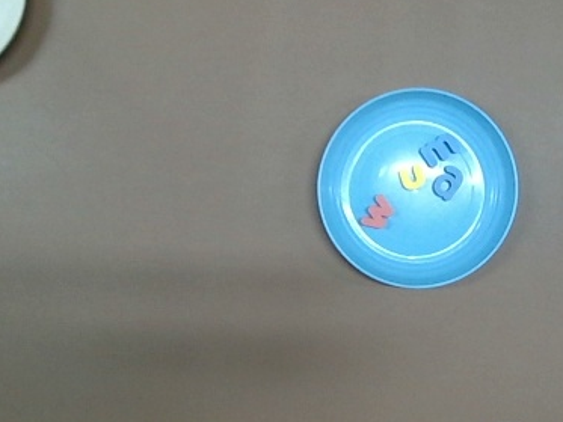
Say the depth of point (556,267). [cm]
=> It's roughly 56.7 centimeters from the lens.
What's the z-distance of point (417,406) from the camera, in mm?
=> The depth is 588 millimeters.
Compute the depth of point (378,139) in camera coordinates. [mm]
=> Maybe 587 millimeters.
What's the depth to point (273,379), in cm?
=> I'd estimate 60.9 centimeters.
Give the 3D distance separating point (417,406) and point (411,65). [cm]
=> Estimated: 35.2 centimeters.
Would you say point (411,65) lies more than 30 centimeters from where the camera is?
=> yes
